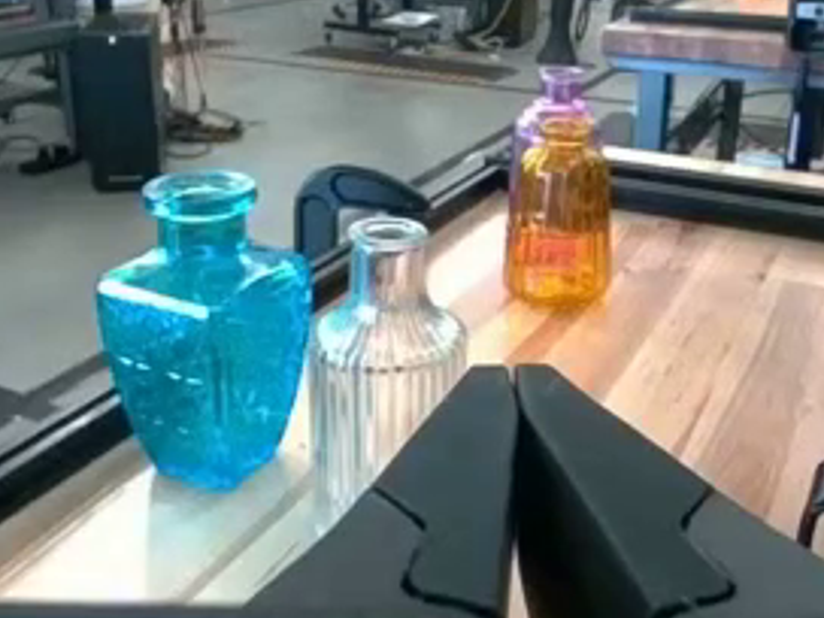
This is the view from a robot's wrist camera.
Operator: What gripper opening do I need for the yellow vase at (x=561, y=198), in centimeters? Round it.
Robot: 6 cm wide.
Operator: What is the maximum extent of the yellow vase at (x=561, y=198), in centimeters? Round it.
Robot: Approximately 11 cm.
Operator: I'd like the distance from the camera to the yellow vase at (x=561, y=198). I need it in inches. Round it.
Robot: That's 23 in.
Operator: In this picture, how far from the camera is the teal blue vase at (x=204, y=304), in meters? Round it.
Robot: Estimated at 0.38 m.
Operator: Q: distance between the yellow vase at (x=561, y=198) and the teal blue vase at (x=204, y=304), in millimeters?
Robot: It's about 269 mm.
